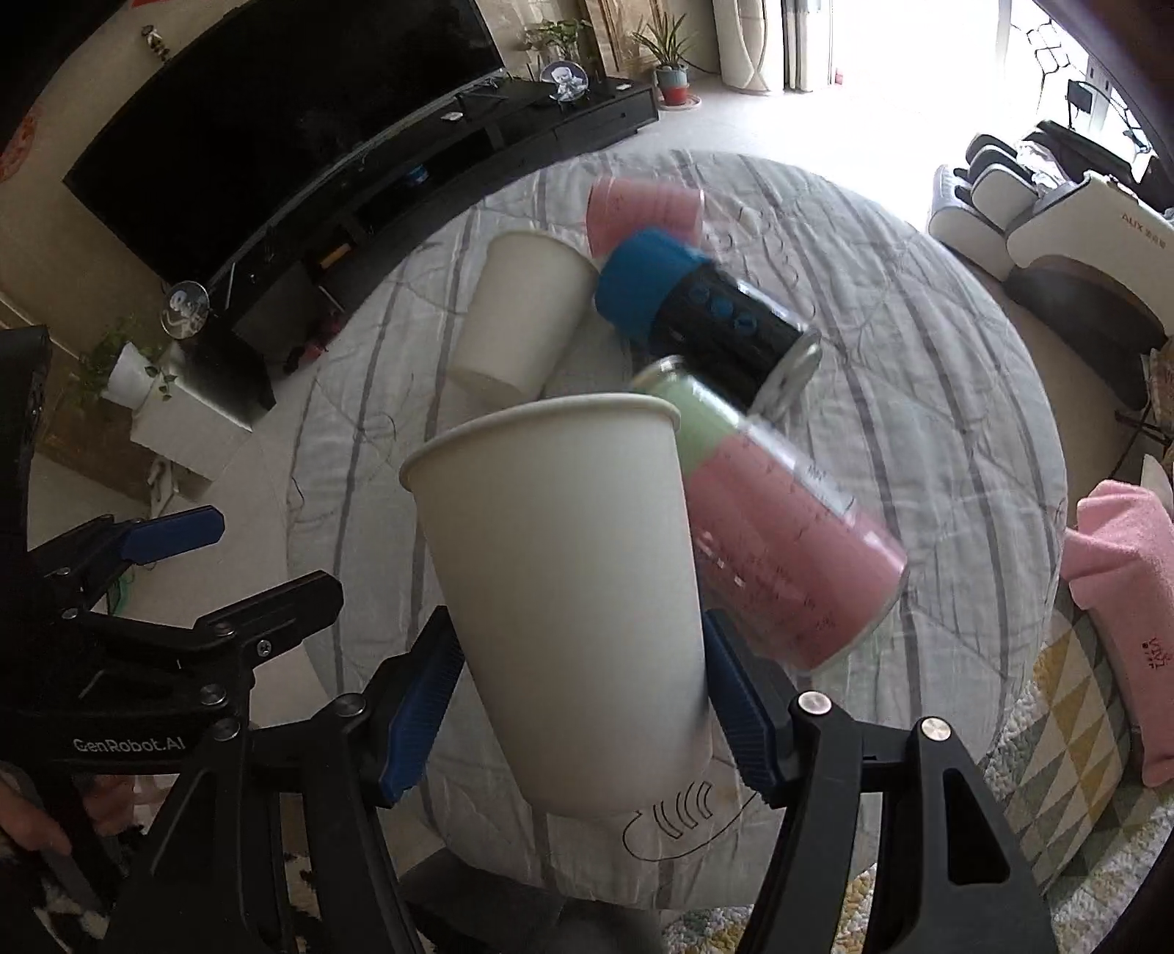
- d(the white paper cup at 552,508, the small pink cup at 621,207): 0.23 m
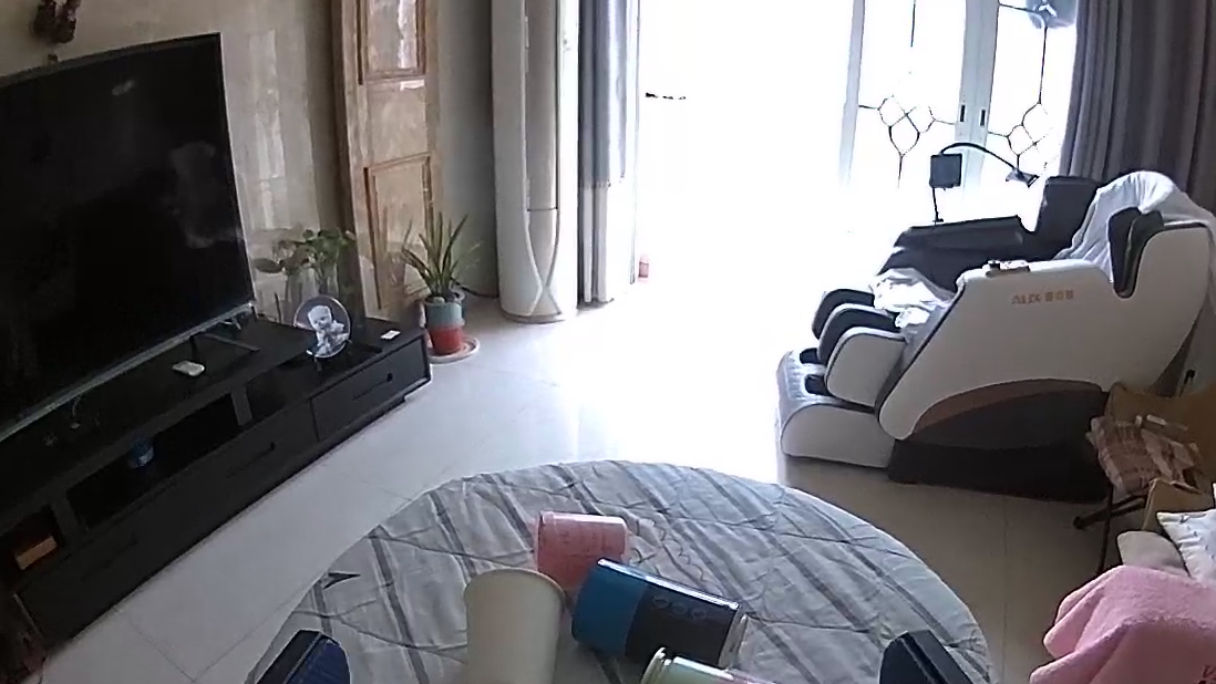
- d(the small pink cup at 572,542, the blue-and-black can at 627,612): 0.08 m
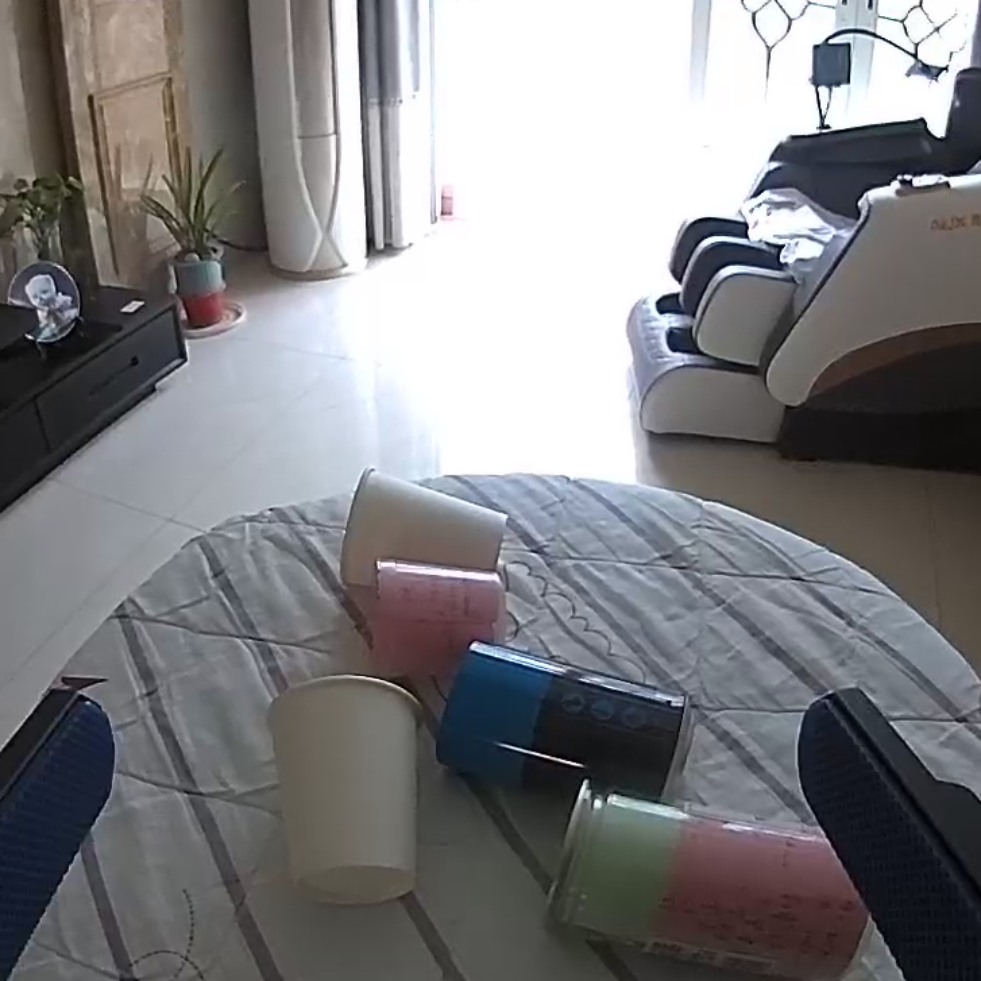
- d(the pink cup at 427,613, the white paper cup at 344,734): 0.09 m
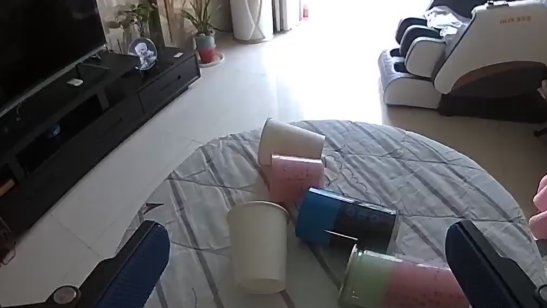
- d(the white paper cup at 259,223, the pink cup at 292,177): 0.09 m
